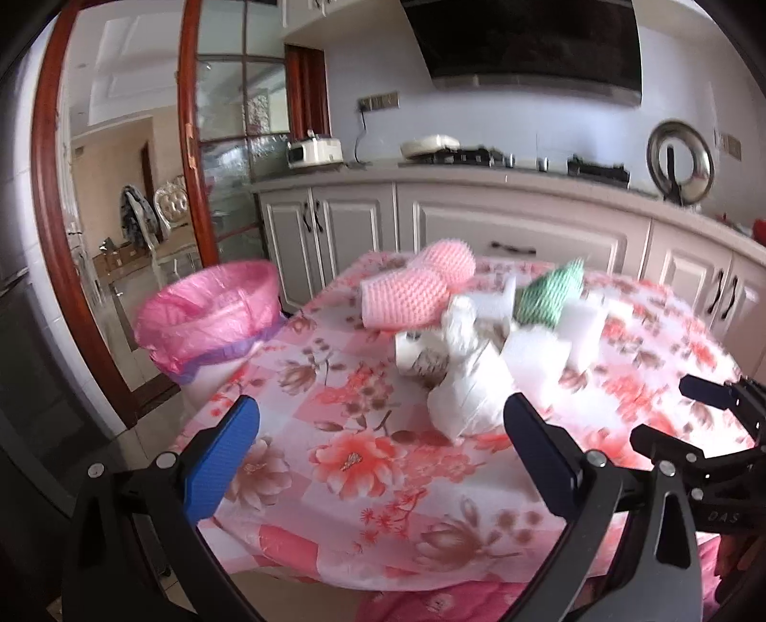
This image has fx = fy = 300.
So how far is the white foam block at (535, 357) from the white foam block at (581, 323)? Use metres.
0.077 meters

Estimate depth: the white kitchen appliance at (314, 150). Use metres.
1.216 meters

